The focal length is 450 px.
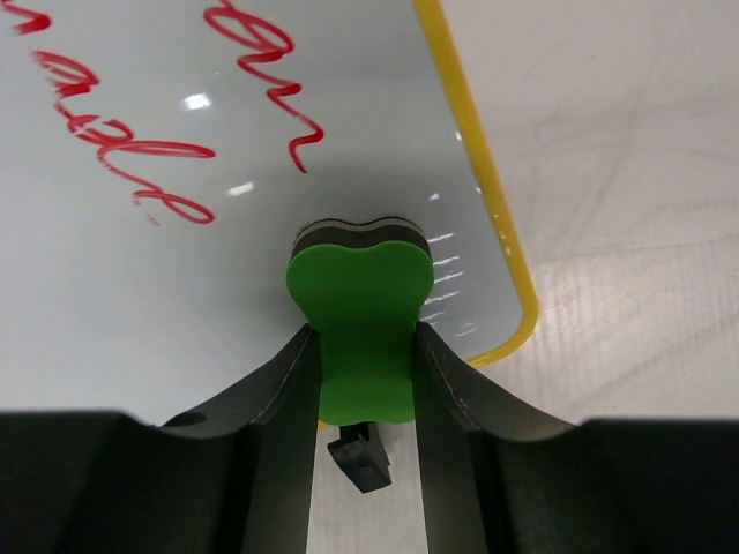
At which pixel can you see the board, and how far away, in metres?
(150, 277), 0.144 metres

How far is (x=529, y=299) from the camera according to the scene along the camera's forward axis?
181 mm

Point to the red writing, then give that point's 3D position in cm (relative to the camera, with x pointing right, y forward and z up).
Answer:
[171,148], at (-5.3, 12.0, 3.6)

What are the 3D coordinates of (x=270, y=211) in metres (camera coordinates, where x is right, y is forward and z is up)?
(-0.031, 0.138, 0.022)

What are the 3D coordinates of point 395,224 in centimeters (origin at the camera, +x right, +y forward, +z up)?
(0.7, 13.4, 1.7)

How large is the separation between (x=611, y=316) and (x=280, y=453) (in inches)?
6.07

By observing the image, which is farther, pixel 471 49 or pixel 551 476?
pixel 471 49

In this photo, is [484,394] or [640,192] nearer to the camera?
[484,394]

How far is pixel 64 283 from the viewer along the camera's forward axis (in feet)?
0.461

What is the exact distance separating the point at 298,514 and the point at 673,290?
0.165 metres

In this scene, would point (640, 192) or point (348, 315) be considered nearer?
point (348, 315)

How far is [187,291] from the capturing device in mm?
152

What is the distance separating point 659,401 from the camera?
17.8 cm

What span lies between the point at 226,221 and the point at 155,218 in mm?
20

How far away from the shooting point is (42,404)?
6.82 inches

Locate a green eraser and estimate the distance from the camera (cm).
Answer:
(360,312), 13.7 cm

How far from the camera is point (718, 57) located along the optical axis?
17.6cm

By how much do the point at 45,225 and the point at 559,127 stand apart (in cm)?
18.8

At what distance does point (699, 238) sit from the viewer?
0.176 metres

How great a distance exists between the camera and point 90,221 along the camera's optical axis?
129mm
